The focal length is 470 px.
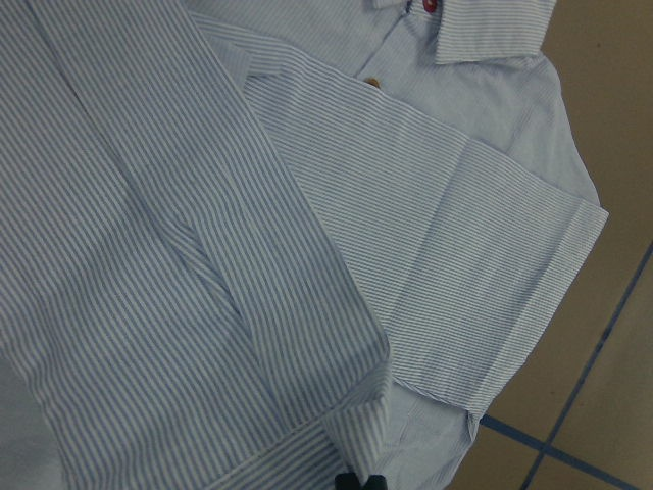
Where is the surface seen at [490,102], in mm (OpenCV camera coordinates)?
(121, -108, 353)

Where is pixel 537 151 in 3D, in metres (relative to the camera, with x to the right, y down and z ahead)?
(0.171, -0.078, 0.386)

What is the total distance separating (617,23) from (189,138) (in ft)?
1.260

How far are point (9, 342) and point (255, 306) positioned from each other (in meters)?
0.113

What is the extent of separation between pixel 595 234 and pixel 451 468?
0.246 meters

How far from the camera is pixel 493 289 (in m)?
0.394

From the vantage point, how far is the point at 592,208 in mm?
427

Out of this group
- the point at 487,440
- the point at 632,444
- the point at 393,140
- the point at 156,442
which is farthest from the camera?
the point at 632,444

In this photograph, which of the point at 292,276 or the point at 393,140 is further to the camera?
the point at 393,140

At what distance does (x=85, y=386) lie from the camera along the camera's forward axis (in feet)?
0.704

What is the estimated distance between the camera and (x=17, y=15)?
0.218 metres

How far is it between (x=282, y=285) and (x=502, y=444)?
13.02 inches

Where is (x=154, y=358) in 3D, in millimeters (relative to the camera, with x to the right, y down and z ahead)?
(-80, 51, 219)

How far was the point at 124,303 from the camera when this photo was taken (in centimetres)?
22.3

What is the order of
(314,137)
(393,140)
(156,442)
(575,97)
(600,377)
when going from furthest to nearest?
(600,377) → (575,97) → (393,140) → (314,137) → (156,442)

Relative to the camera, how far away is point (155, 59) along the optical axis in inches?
9.18

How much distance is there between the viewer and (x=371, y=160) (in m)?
0.313

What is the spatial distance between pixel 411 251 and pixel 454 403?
0.456 feet

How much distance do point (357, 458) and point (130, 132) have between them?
0.594 ft

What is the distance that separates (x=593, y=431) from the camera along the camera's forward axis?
0.516m

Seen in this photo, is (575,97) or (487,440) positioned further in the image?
(487,440)

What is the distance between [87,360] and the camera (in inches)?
8.57

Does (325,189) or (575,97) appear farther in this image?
(575,97)
